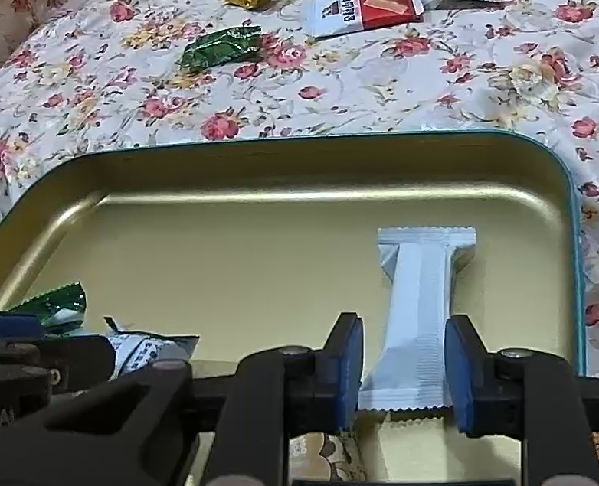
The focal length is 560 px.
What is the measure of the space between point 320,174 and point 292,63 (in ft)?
0.344

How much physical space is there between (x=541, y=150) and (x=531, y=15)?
0.163 metres

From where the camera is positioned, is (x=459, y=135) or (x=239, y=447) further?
(x=459, y=135)

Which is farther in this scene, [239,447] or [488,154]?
[488,154]

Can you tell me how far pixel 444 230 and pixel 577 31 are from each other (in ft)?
0.591

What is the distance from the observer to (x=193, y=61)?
37.1cm

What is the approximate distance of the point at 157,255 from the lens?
0.979 ft

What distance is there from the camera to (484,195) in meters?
0.251

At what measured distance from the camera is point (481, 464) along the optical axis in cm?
17.9

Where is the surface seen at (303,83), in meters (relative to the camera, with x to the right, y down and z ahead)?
(0.001, -0.094, 0.333)

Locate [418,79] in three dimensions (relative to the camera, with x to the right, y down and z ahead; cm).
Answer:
(6.6, -9.3, 31.1)

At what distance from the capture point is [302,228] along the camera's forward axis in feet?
0.904

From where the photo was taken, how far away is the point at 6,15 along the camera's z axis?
504 millimetres

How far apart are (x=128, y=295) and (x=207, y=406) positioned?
209 millimetres

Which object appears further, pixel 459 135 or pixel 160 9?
pixel 160 9

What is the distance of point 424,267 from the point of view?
0.205 m

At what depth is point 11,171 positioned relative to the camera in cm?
35.7

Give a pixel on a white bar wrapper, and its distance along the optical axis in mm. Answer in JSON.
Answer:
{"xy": [420, 298], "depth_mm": 186}
